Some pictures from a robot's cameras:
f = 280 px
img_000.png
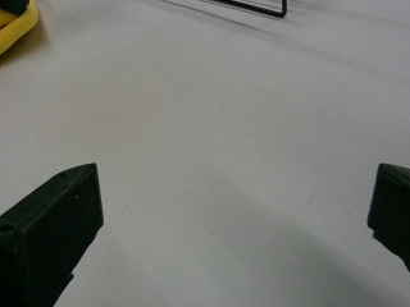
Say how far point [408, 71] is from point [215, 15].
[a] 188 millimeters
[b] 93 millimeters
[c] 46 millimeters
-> a
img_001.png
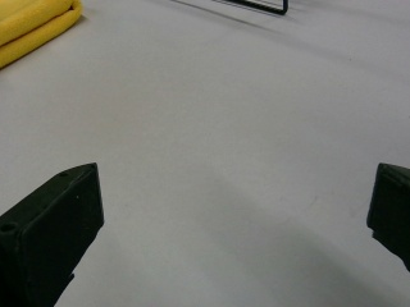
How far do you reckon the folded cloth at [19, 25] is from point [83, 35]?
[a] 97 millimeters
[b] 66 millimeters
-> b
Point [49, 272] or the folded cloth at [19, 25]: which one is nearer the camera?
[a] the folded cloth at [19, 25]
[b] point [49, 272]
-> b
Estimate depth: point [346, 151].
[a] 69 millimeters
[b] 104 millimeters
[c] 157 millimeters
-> c
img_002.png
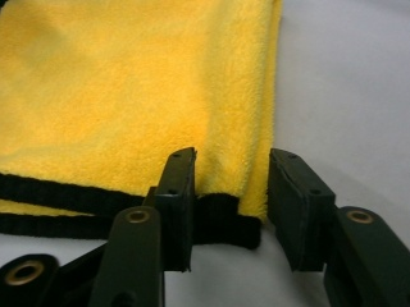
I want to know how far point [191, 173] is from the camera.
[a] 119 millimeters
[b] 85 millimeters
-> b
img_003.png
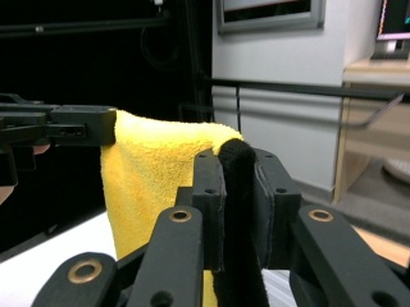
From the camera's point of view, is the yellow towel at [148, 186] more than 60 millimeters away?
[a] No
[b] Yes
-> b
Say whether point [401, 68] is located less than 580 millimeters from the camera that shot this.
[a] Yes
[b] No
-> b
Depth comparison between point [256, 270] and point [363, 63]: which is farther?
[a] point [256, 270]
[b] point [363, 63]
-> b
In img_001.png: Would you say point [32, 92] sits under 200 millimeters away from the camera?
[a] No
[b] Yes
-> a
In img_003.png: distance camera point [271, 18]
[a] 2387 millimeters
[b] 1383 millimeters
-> b
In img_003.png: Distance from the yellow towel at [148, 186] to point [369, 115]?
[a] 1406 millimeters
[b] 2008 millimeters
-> a
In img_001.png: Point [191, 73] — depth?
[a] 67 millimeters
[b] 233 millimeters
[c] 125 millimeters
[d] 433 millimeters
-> b
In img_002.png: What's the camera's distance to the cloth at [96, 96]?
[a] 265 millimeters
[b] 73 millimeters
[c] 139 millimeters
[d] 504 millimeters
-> c
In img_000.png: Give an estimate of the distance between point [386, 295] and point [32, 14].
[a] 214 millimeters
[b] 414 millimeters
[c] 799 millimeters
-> b
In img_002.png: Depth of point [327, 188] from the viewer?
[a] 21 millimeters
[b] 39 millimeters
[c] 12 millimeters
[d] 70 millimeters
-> d
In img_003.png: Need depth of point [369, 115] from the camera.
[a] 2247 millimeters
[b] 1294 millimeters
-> b
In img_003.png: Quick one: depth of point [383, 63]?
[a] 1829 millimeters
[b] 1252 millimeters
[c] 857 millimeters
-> b
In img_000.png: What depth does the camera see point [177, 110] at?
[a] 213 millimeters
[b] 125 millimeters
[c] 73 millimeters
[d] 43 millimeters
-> a
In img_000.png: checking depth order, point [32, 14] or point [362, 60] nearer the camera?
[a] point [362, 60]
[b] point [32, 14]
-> a
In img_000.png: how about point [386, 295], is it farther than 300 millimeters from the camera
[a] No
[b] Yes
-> a
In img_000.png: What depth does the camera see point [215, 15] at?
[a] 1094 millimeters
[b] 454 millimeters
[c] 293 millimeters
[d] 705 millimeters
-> c
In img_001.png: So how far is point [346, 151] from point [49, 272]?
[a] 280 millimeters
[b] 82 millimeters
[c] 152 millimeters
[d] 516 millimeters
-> c
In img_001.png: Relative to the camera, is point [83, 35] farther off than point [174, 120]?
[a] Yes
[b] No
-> a
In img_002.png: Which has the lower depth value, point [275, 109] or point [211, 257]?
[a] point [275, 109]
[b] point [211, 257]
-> b
